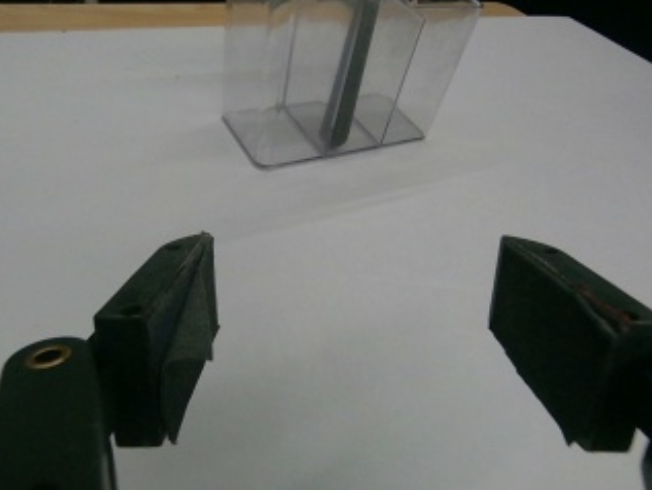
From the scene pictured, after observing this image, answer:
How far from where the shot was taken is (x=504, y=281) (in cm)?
9.6

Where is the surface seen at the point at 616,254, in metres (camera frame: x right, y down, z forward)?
(0.168, 0.005, 0.262)

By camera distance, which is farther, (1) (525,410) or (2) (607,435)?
(1) (525,410)

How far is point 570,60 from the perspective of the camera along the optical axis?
0.478 m

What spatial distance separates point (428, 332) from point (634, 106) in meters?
0.376

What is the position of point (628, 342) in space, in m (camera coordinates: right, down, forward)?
(0.045, 0.015, 0.068)

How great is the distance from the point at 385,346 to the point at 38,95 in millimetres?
238

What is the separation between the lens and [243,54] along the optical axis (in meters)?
0.222

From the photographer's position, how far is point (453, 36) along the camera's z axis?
0.246 m

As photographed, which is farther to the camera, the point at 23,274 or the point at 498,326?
the point at 23,274

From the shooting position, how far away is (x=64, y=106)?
248mm

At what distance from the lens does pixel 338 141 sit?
0.259m

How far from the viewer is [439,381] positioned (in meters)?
0.177

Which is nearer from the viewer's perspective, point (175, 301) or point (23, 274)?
point (175, 301)

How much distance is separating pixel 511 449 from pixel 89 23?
41.9 cm

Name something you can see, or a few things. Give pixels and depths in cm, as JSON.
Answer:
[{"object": "organizer", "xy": [342, 81], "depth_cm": 22.7}]

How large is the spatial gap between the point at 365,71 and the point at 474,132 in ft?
0.425

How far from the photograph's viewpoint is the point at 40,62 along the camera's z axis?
0.273 metres
